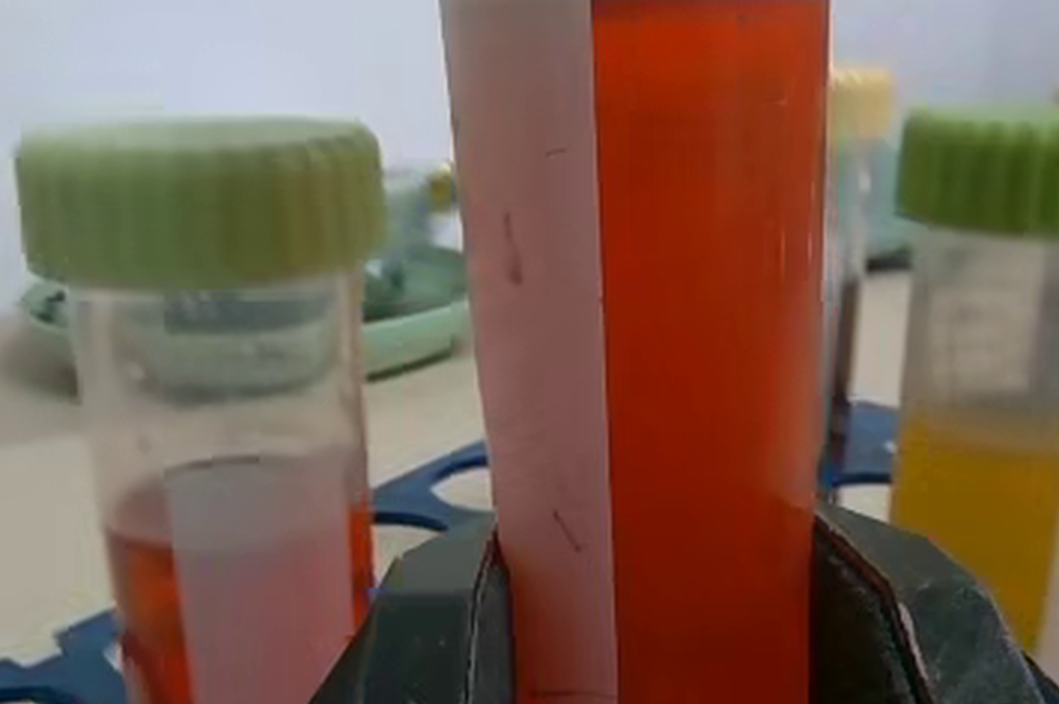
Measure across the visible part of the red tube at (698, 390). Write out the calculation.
True size ≈ 2.5 cm
Opposite edges: (481, 390), (821, 390)
Size in pixels = 821 − 481 = 340 px
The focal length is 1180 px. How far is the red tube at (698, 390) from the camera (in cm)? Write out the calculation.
Depth = focal length × true size ÷ size in pixels = 1180 × 2.5 ÷ 340 = 8.7 cm
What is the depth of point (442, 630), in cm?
8.0
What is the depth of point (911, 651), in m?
0.07
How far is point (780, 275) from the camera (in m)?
0.08
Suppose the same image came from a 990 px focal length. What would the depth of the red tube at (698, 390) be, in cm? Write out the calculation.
Depth = focal length × true size ÷ size in pixels = 990 × 2.5 ÷ 340 = 7.3 cm
